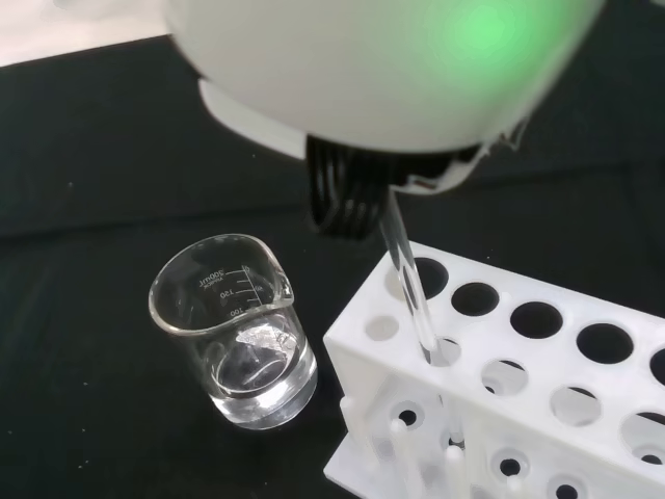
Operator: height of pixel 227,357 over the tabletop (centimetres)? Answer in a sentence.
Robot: It's 7.0 centimeters up.
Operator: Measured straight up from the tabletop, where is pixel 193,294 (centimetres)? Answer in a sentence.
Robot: Its height is 7.4 centimeters.
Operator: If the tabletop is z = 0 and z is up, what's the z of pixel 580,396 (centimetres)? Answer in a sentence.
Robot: It's 8.2 centimeters up.
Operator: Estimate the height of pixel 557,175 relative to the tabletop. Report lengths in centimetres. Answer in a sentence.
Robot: Its height is 0.0 centimeters.
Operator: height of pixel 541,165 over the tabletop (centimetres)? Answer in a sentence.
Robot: It's 0.0 centimeters up.
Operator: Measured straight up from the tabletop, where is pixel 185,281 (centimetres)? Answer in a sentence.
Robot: Its height is 8.5 centimeters.
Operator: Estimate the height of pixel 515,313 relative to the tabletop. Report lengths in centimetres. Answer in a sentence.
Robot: It's 8.1 centimeters up.
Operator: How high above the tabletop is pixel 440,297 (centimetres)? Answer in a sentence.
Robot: It's 9.0 centimeters up.
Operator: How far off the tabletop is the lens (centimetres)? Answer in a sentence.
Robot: The camera is at 32.3 centimeters.
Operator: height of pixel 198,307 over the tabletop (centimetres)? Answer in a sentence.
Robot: Its height is 6.5 centimeters.
